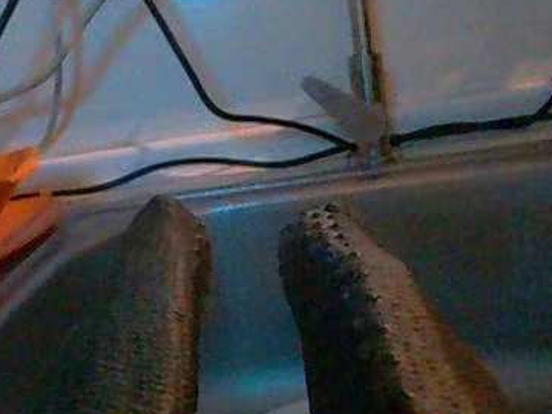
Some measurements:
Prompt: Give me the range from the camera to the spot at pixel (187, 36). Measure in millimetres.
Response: 530

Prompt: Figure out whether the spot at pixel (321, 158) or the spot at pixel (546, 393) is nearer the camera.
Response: spot at pixel (546, 393)

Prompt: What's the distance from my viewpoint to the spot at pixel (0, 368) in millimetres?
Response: 313

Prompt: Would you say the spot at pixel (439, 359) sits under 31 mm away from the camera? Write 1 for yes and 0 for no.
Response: 0

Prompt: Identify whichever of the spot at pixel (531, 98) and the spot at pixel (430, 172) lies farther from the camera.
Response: spot at pixel (531, 98)

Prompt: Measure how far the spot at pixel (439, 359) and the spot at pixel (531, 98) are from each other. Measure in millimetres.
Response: 520

